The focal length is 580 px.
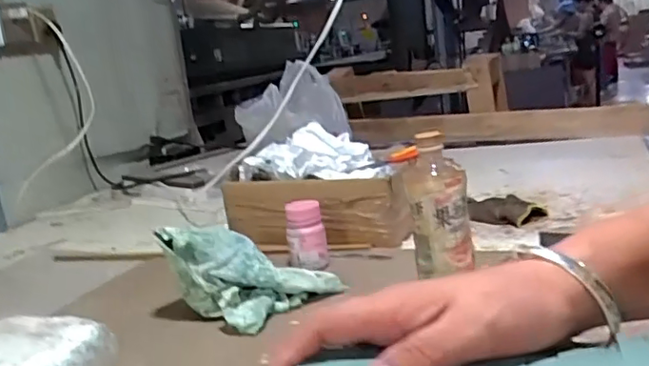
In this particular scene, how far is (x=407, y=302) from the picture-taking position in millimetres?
267

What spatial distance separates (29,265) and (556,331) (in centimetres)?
114.5

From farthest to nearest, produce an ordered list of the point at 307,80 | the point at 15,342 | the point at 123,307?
the point at 307,80 > the point at 123,307 > the point at 15,342

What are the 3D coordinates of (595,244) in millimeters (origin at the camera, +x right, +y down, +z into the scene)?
(132, 30, 284)

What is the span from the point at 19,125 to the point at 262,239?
3.228ft

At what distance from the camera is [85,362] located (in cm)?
51.9

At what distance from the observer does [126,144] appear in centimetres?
232.6

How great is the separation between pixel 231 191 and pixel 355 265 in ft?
0.964

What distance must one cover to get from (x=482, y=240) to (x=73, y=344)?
672mm

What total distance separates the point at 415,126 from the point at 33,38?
1153 mm

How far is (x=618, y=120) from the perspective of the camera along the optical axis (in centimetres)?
153.8

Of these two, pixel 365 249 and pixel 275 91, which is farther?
pixel 275 91

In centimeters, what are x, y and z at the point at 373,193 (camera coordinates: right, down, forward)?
(8.1, 1.6, 96.1)

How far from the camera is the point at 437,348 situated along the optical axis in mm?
235

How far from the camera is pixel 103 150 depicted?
2.300 meters

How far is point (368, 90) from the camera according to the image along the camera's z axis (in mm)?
1933

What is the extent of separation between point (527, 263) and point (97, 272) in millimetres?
1086

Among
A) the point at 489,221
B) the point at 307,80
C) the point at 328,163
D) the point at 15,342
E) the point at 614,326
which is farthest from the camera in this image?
the point at 307,80

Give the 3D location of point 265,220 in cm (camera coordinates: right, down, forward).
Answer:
(-10.6, 6.8, 105.2)

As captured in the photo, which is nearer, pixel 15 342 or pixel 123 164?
pixel 15 342

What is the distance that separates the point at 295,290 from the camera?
2.496ft

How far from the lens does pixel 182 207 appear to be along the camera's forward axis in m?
1.457

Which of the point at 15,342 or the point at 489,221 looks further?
the point at 489,221
